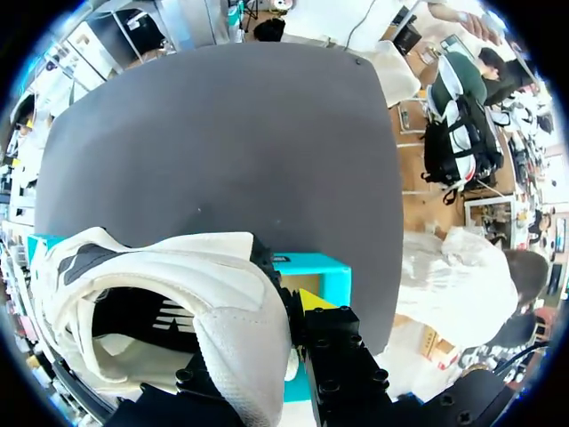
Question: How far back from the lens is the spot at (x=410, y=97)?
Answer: Approximately 66.9 cm.

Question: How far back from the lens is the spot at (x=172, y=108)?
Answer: Approximately 37.4 cm.

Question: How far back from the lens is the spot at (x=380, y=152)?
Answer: Approximately 42.1 cm.

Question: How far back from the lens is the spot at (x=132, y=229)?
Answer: Approximately 35.4 cm.

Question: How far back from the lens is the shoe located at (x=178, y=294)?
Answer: Approximately 6.2 cm.

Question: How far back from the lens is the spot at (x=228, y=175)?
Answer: Approximately 38.3 cm.

